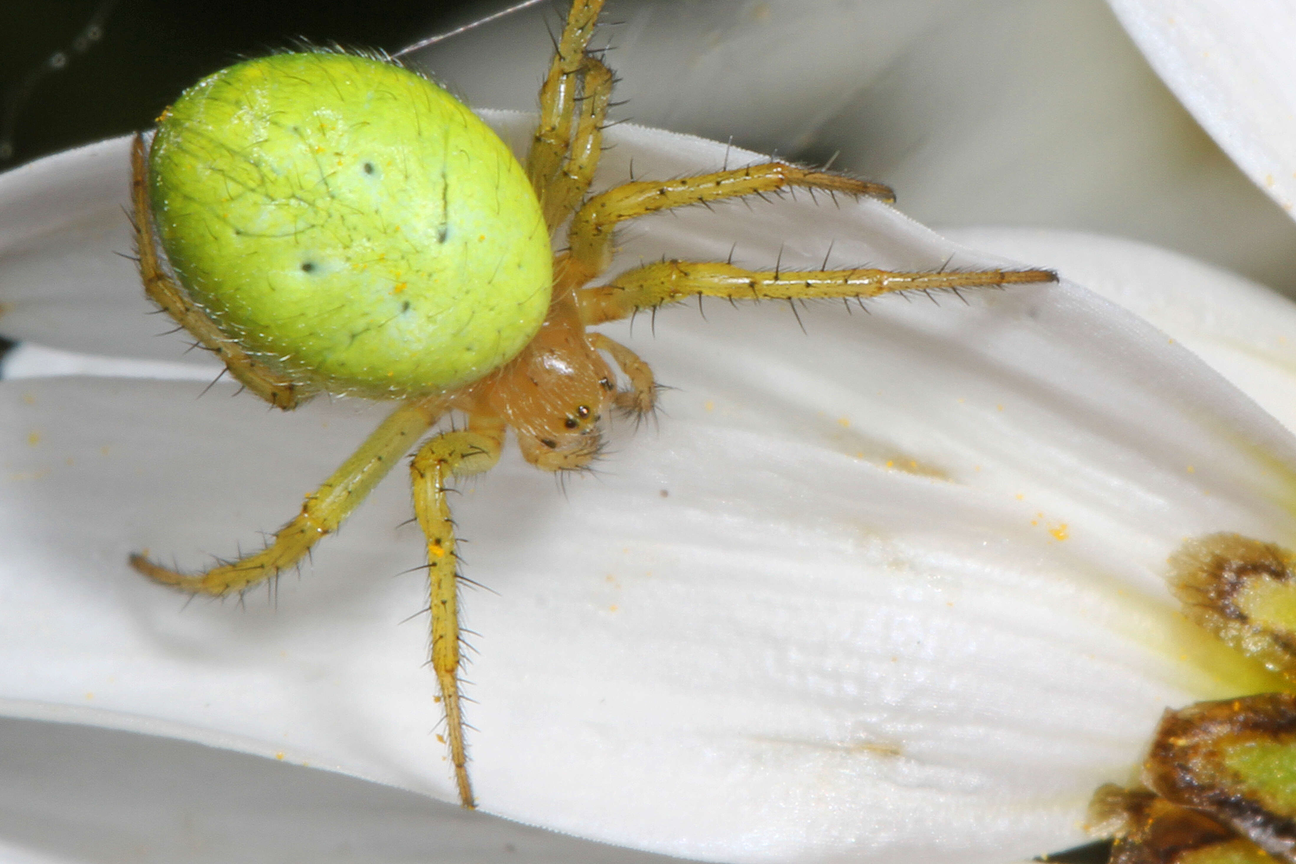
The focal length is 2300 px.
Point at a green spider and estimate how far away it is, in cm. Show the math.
Position in the image: (430, 276)
Opposite edges: (139, 261), (1051, 276)
Size in the image = sqrt((1051 - 139)**2 + (276 - 261)**2) = 912 px
Physical size ~ 1.3 cm
Distance from the camera = focal length * physical size / size in the image = 2300 * 1.3 / 912 = 3.3 cm
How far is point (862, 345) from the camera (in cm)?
3.0
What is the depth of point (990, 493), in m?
0.030
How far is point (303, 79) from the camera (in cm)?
3.1
